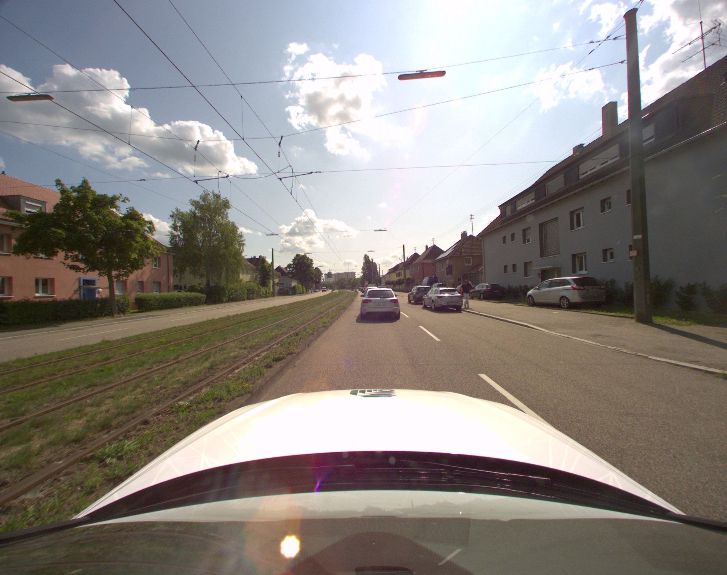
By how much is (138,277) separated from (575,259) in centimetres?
3916

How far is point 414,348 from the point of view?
6750 millimetres

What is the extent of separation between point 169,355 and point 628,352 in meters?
10.3

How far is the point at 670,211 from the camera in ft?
38.9

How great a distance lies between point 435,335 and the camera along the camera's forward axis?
27.5 ft

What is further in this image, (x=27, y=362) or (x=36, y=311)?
(x=36, y=311)

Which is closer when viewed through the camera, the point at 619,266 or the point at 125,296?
the point at 619,266

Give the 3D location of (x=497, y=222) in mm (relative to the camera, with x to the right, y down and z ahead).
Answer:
(13069, -6297, 27577)

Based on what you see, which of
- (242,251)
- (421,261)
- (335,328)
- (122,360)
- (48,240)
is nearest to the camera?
(122,360)

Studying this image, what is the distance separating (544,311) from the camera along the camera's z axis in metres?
13.6

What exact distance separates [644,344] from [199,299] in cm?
3735

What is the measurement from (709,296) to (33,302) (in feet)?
111

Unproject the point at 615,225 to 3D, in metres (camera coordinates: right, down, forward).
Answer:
(13.13, -3.18, 14.48)

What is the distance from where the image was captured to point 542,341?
7.31 metres

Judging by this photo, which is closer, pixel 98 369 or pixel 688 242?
pixel 98 369

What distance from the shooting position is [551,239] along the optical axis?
19761mm

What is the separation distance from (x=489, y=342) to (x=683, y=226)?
453 inches

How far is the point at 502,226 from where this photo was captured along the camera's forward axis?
25.6m

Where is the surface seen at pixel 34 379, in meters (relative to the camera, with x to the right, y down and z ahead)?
(-5.88, 1.62, 4.78)

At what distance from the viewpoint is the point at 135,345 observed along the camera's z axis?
7.55 meters

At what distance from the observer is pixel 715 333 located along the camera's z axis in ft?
23.5

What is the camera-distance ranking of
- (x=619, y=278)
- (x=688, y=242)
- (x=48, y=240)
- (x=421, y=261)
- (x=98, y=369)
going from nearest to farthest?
(x=98, y=369) < (x=688, y=242) < (x=619, y=278) < (x=48, y=240) < (x=421, y=261)

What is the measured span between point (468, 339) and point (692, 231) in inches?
455
